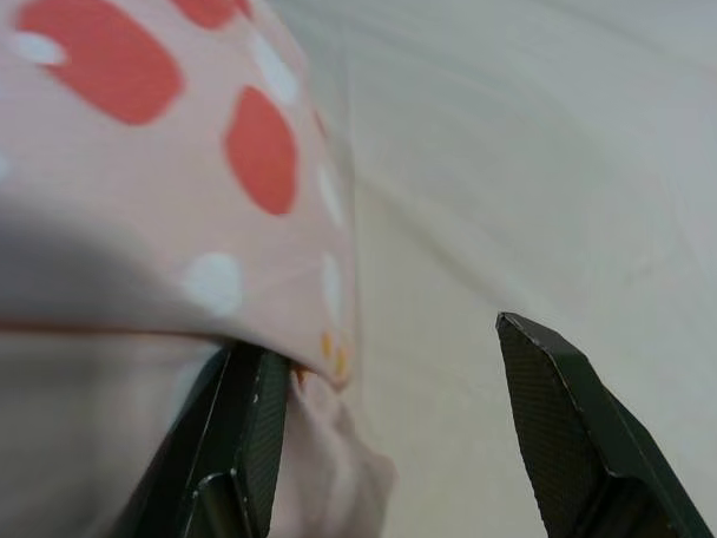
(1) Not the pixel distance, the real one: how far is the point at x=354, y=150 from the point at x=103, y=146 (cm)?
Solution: 27.2 centimeters.
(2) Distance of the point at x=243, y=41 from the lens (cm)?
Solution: 10.6 centimeters.
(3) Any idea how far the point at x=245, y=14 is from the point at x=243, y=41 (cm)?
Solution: 1.8 centimeters.
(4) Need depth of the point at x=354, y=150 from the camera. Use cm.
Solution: 33.3 centimeters.
